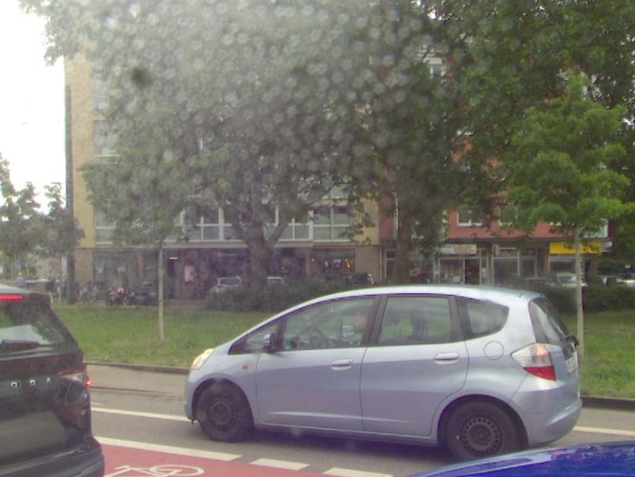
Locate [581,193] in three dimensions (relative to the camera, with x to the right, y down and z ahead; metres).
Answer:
(4.48, -0.73, 14.23)

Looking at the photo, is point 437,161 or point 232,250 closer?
point 437,161

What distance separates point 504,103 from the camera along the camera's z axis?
23.1 metres

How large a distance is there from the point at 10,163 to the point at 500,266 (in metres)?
37.5

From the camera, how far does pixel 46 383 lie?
152 inches

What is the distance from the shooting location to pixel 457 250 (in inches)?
2059

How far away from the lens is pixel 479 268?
57.2 metres

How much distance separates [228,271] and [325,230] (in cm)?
686

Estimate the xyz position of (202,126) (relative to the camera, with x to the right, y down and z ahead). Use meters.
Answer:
(-6.09, -5.62, 41.30)

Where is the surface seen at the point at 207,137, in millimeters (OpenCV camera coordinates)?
(-6070, -5287, 42983)

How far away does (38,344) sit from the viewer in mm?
3945

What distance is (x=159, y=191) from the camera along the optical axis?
1838 centimetres

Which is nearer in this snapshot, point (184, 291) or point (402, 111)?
point (402, 111)

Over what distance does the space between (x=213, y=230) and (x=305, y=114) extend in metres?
23.8

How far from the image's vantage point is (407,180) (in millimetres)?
31611

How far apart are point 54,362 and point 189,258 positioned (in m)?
47.0

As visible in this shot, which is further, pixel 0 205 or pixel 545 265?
pixel 545 265

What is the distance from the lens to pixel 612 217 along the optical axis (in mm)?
14558

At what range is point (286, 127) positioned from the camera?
2898cm

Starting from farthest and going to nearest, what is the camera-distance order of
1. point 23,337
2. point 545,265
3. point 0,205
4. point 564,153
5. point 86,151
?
point 545,265 → point 86,151 → point 0,205 → point 564,153 → point 23,337

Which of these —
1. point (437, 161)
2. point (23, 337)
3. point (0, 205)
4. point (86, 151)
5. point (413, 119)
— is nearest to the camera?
point (23, 337)

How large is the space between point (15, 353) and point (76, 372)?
1.57 ft

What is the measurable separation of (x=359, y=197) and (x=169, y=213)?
26.1 metres
